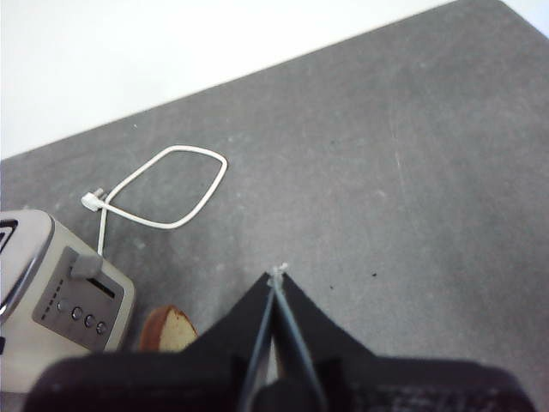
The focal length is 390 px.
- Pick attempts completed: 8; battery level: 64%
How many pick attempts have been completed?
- 8 pick attempts have been completed.
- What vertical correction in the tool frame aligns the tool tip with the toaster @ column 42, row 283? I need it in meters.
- 0.135 m down
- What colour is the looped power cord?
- The power cord is white.
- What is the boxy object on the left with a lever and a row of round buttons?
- A toaster
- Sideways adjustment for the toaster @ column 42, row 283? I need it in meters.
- 0.231 m left
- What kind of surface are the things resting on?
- A dark grey tabletop
